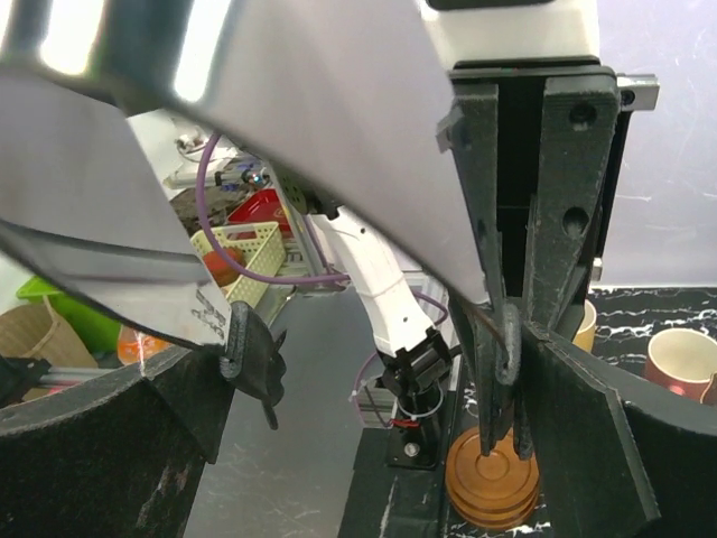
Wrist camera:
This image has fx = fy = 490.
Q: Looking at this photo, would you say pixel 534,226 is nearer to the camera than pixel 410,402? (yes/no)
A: Yes.
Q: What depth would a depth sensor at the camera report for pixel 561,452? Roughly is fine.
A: About 10 centimetres.
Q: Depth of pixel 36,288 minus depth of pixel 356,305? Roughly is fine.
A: About 120 centimetres.
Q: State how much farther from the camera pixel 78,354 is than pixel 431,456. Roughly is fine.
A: About 146 centimetres.
